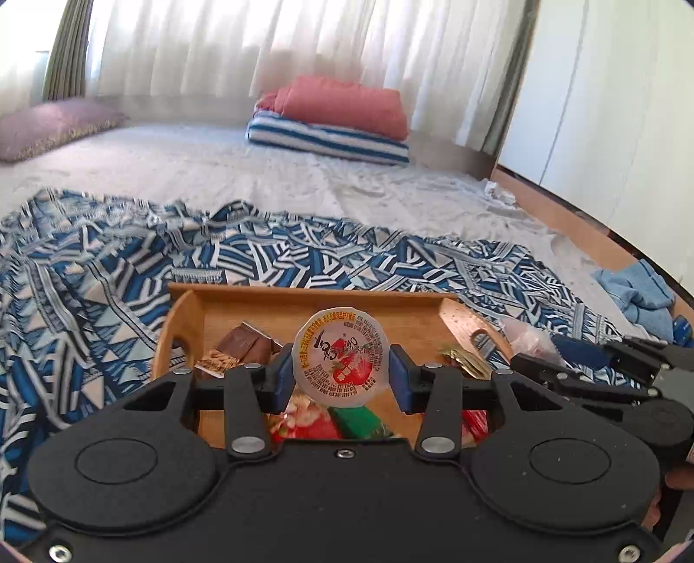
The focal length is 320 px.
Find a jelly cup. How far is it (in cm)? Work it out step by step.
Position in the image: (341, 357)
Edge pixels: (341, 307), (341, 408)
Size in pixels = 408 − 307 = 101 px
Actual size ≈ 4.6 cm
Distance from the camera = focal length × actual size ÷ size in pixels = 320 × 4.6 ÷ 101 = 14.6 cm
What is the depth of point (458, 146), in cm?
161.5
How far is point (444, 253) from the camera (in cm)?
60.0
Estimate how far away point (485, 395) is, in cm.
8.9
